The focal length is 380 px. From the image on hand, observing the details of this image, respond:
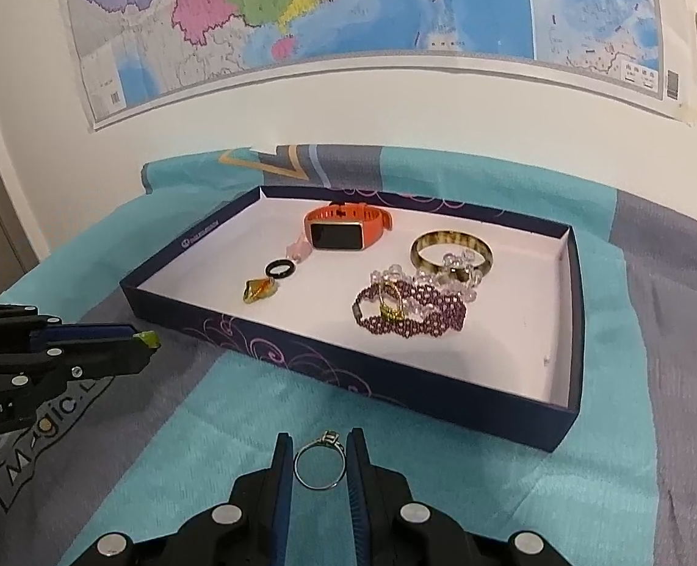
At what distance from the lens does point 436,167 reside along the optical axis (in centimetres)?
37.7

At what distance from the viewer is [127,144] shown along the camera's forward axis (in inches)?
23.45

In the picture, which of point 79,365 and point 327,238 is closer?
point 79,365

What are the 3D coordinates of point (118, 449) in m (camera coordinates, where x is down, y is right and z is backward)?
(0.086, -0.125, -0.159)

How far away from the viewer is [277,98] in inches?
17.07

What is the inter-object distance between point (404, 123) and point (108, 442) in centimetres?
39.8

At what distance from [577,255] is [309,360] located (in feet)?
0.621

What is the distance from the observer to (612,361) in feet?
0.595

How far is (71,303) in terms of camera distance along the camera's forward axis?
0.294 meters

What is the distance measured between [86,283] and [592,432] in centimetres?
43.9

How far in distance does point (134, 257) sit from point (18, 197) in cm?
118.5

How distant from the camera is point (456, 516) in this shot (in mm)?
124

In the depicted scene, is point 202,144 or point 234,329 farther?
point 202,144

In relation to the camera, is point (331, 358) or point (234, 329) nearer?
point (331, 358)

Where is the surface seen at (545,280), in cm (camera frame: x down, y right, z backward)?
(-0.7, 14.5, -24.9)

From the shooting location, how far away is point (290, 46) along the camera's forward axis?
0.383 metres

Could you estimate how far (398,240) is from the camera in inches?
11.96
